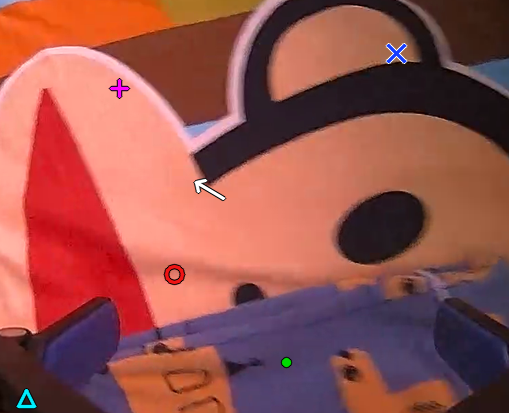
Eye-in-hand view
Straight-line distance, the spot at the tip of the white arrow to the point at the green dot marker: 9.1 centimetres.
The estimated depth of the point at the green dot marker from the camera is 20.6 centimetres.
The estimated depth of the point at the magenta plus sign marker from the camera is 25.6 centimetres.
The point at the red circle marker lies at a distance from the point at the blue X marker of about 16.3 centimetres.
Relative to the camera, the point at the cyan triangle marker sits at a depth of 7.3 centimetres.
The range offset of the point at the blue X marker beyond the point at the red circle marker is 3.9 centimetres.
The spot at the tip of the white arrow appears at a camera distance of 23.6 centimetres.
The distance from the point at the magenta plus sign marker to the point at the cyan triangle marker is 20.8 centimetres.
